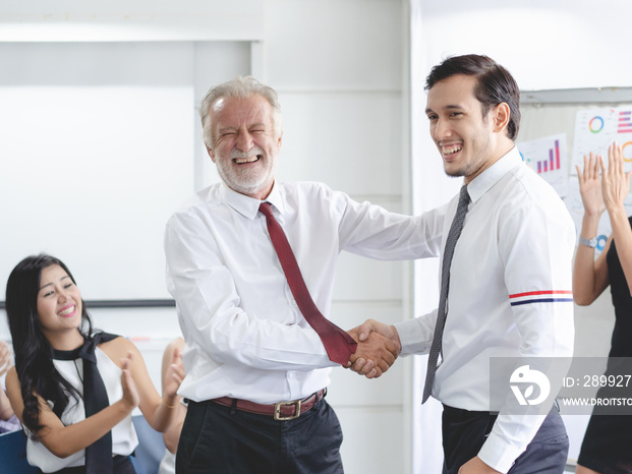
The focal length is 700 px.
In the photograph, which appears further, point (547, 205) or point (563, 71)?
point (563, 71)

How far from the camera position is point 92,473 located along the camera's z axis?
2.39m

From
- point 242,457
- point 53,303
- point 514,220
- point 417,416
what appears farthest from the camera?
point 417,416

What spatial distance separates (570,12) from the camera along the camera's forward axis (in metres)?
3.50

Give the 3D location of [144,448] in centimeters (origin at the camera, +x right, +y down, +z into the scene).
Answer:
(-66, 81, 272)

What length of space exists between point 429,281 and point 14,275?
1.88 meters

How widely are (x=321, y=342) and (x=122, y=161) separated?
2203 millimetres

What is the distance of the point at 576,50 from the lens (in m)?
3.50

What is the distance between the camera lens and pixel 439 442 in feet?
11.3

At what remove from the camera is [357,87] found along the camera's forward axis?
3704 millimetres

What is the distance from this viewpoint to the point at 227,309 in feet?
6.47

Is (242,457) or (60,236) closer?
(242,457)

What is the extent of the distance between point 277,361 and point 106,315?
2068 mm

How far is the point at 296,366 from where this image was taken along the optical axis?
196 centimetres

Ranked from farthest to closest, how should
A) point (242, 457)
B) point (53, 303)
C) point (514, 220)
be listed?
point (53, 303), point (242, 457), point (514, 220)

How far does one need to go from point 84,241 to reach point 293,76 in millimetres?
1407

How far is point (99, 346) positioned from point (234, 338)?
0.95 metres

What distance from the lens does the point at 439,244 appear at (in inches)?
89.7

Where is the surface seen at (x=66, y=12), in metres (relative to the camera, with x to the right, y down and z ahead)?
(-1.26, -1.13, 3.58)

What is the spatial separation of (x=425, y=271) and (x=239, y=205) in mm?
1586

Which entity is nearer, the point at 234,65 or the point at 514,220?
the point at 514,220

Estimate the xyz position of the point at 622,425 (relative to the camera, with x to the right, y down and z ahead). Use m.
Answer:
(1.09, 0.67, 2.48)

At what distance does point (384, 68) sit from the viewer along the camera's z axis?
3.71 metres
